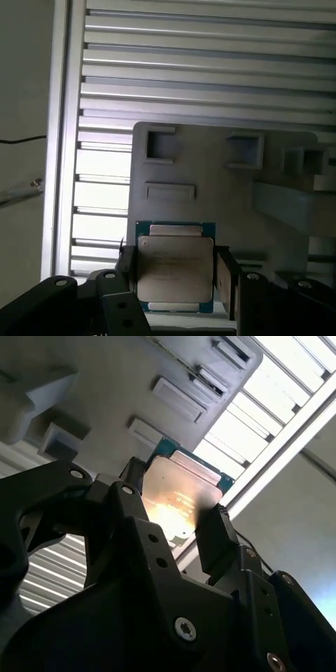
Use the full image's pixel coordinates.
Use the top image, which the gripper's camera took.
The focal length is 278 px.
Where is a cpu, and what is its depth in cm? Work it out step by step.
Location: (175, 271)
Opposite edges: (173, 312), (175, 223)
Span in pixels = √((175 − 173)² + (312 − 223)²) = 89 px
True span ≈ 5.0 cm
Depth = focal length × true span / span in pixels = 278 × 5.0 / 89 = 15.6 cm
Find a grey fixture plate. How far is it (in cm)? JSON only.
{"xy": [209, 203], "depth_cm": 32.7}
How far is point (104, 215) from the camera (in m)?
0.338
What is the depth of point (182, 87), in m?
0.329
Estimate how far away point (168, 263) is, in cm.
15.5
